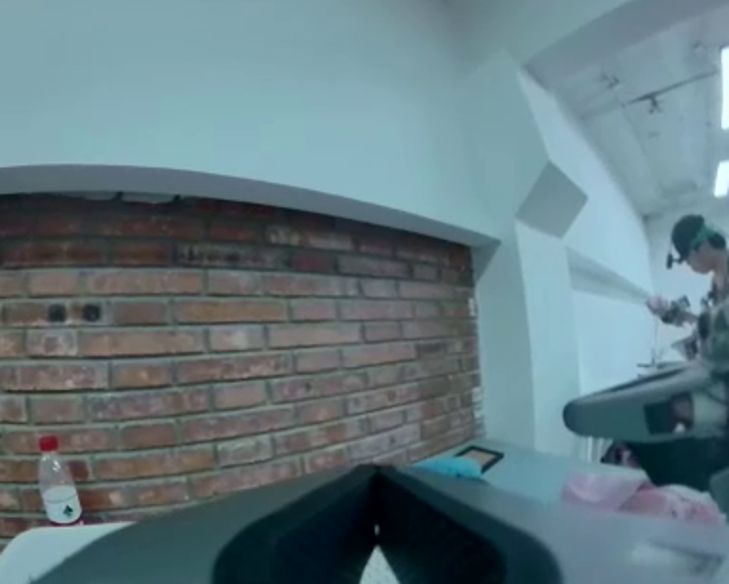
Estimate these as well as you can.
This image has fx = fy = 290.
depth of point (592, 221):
1595 mm
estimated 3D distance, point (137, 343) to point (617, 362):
3108 mm
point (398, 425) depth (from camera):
720 mm
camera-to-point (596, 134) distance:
2346 mm
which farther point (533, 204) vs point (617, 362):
point (617, 362)
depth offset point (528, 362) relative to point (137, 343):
345 mm
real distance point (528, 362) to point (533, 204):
521 mm
